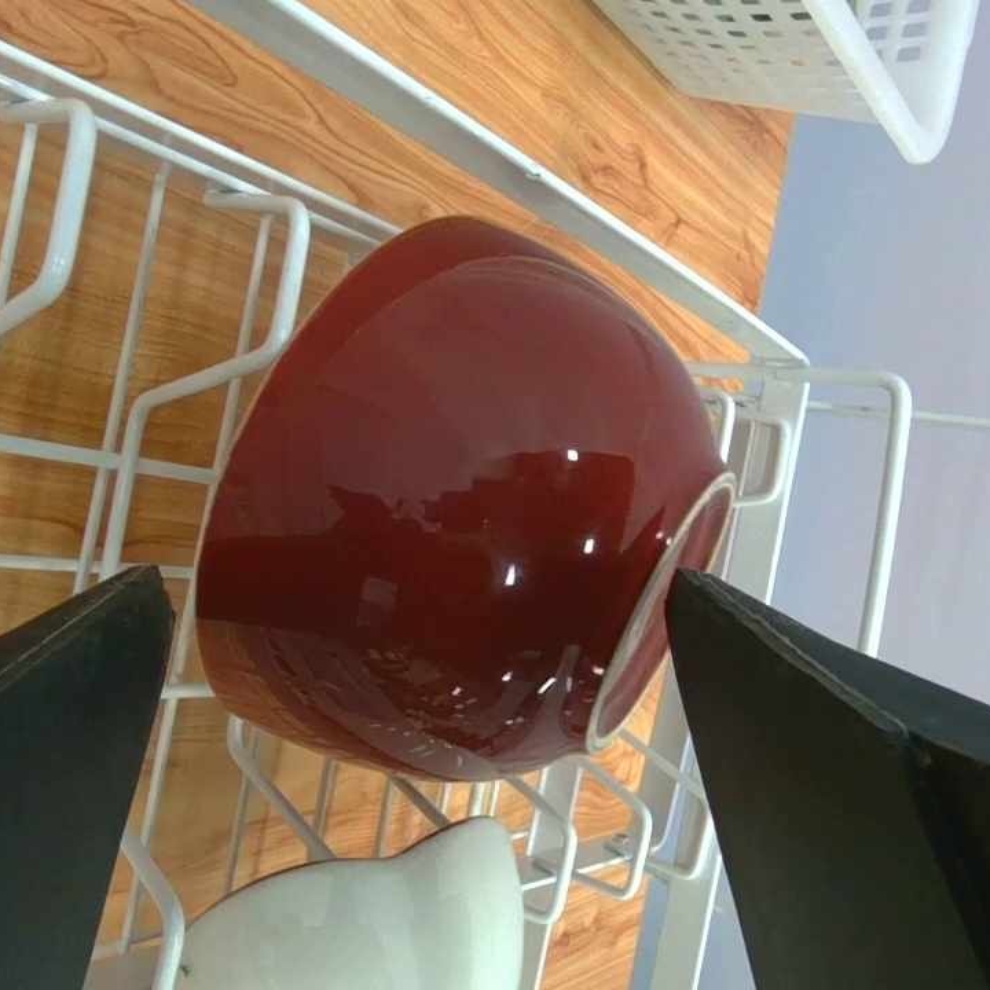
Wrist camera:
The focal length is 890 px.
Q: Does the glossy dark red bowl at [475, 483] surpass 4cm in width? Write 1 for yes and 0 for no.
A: 1
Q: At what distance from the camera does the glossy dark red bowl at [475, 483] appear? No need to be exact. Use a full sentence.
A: From the lens, the glossy dark red bowl at [475, 483] is about 14cm away.
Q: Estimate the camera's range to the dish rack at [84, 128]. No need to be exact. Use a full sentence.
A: From the viewpoint of this photo, the dish rack at [84, 128] is 12cm away.
